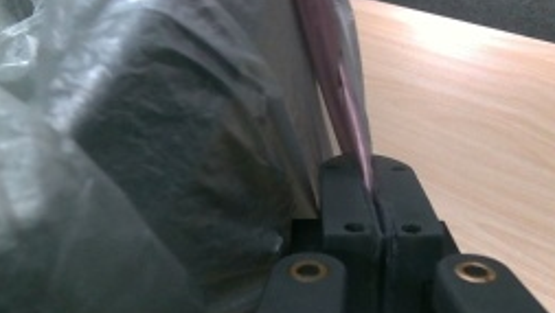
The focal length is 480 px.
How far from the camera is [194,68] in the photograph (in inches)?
3.76

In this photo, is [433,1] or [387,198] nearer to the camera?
[387,198]

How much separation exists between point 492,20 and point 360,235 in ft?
4.85

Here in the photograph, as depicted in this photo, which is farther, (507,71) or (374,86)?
(374,86)

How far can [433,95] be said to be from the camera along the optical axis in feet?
1.28

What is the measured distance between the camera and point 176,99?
0.09 m

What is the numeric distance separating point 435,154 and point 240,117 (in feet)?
0.92

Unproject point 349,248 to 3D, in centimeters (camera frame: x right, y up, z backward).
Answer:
(1.2, -1.5, -7.9)

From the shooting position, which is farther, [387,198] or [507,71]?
[507,71]

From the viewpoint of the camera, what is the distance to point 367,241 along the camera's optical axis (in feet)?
0.26

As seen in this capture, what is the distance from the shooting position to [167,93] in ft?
0.30

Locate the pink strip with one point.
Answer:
[338, 90]

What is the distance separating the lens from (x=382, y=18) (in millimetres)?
476

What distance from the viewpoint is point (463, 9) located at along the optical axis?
1.43m

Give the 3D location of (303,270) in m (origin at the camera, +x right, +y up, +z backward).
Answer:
(0.004, -0.017, -0.072)

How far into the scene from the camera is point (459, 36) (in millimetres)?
420

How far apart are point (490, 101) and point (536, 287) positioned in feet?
0.51

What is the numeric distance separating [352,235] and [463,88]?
34.2cm
